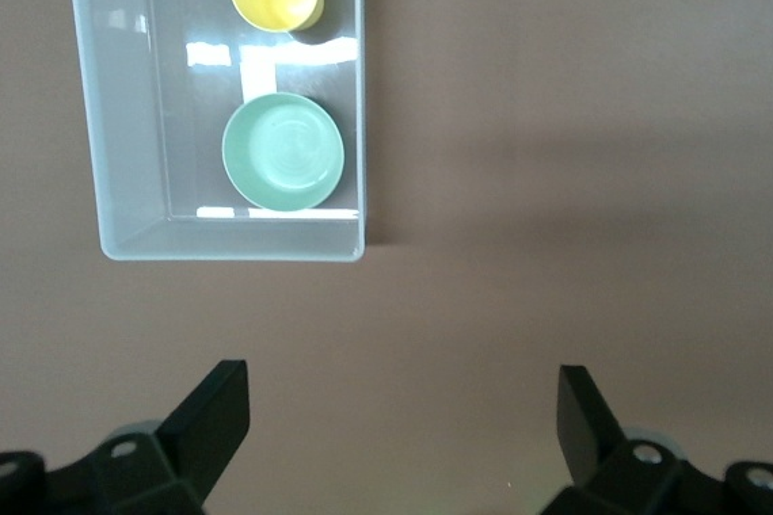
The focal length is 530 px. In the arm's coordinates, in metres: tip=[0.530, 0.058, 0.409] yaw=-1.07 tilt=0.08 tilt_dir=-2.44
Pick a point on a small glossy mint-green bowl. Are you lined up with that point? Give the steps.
Small glossy mint-green bowl: at (281, 138)
Spot straight below the gripper: (423, 191)
Offset right in the picture ≈ -0.150 m
Offset up in the picture ≈ 0.059 m
Picture right, in the arm's axes = (cos(yaw), sin(yaw)) = (cos(-1.07), sin(-1.07)) = (0.480, -0.877)
Picture up, in the arm's axes = (-sin(yaw), cos(yaw)) = (0.877, 0.480)
Move = offset right * picture right + offset up * picture up = -0.150 * (0.480, -0.877) + 0.059 * (0.877, 0.480) = (-0.020, 0.160) m
Target = tip + move = (0.530, 0.058) + (-0.020, 0.160) = (0.510, 0.218) m
Length of the move = sqrt((-0.020)^2 + 0.160^2) = 0.161 m
Lined up (within 0.02 m)? 0.161 >= 0.02, so no
